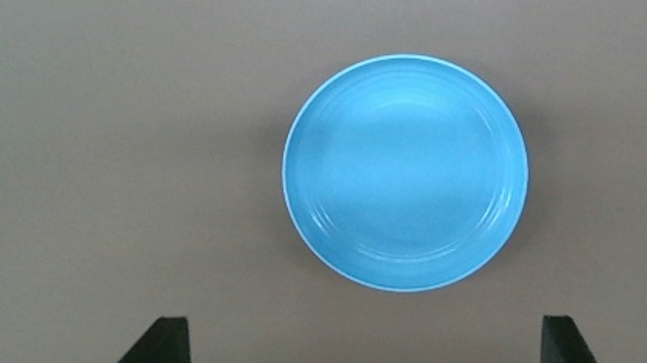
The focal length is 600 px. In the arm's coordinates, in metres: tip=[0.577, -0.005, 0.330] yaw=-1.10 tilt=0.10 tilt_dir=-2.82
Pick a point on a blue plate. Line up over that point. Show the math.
Blue plate: at (405, 157)
Going straight down, the gripper lands at: (398, 104)
Error right in the image ≈ 0.005 m
Error up in the image ≈ -0.045 m
Image right, in the arm's axes = (cos(yaw), sin(yaw)) = (cos(-1.10), sin(-1.10)) = (0.454, -0.891)
Image up, in the arm's axes = (-sin(yaw), cos(yaw)) = (0.891, 0.454)
Move = error right × image right + error up × image up = 0.005 × (0.454, -0.891) + (-0.045) × (0.891, 0.454) = (-0.038, -0.025) m
Goal = tip + move = (0.577, -0.005) + (-0.038, -0.025) = (0.539, -0.030) m
Length of the move = √((-0.038)² + (-0.025)²) = 0.045 m
Lined up already (within 0.02 m)? 0.045 ≥ 0.02, so no
